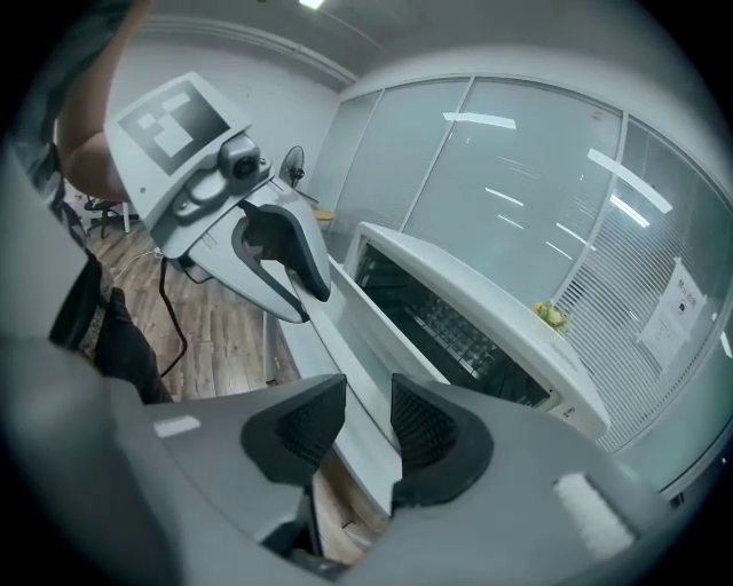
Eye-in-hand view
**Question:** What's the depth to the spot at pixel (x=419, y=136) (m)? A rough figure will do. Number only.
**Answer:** 1.09

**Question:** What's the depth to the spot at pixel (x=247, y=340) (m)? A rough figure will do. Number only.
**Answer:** 1.02

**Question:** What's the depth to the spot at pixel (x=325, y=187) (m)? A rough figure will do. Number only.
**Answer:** 2.14

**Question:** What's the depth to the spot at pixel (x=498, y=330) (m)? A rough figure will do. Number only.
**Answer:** 0.14

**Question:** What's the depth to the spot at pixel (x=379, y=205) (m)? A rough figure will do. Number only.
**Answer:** 1.46

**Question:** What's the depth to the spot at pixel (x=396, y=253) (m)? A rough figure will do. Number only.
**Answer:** 0.23

